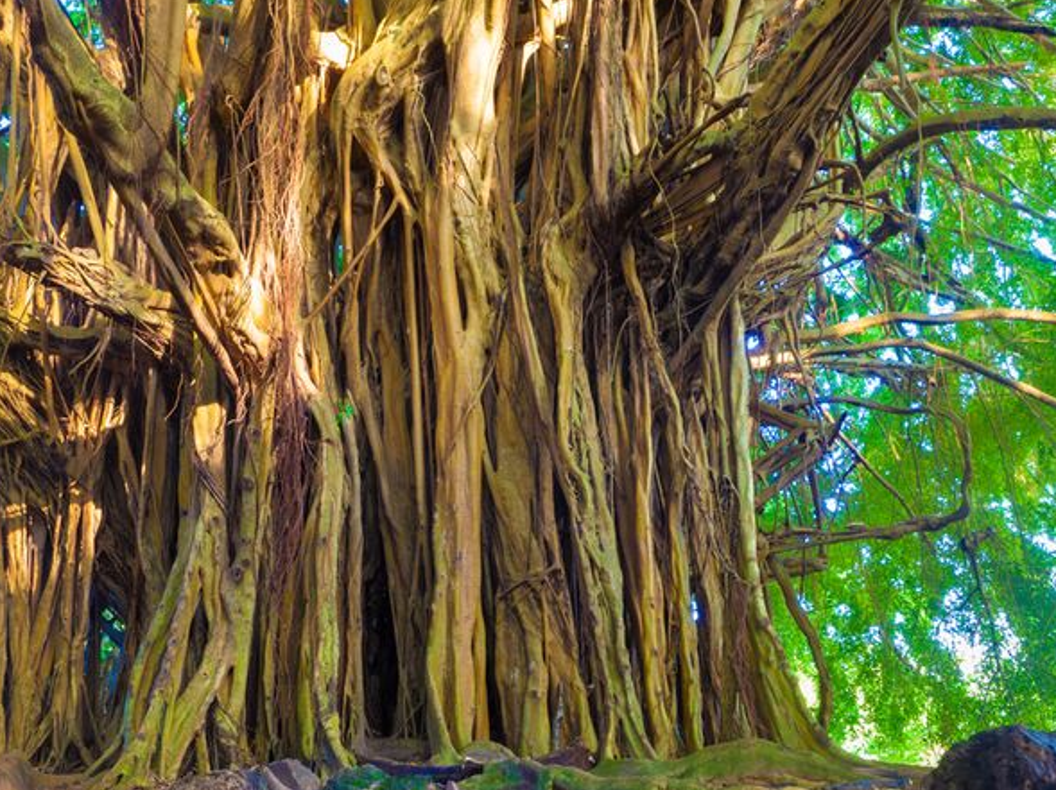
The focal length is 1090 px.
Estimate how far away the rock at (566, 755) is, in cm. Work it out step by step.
Edges: (537, 758), (595, 765)
True size ≈ 18.1 cm
Size in the image = √((595 - 537)² + (765 - 758)²) = 58 px
Depth = focal length × true size / size in the image = 1090 × 18.1 / 58 = 340.2 cm
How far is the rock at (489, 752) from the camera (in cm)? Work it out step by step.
Edges: (463, 758), (517, 755)
True size ≈ 16.6 cm
Size in the image = √((517 - 463)² + (758 - 755)²) = 54 px
Depth = focal length × true size / size in the image = 1090 × 16.6 / 54 = 335.1 cm
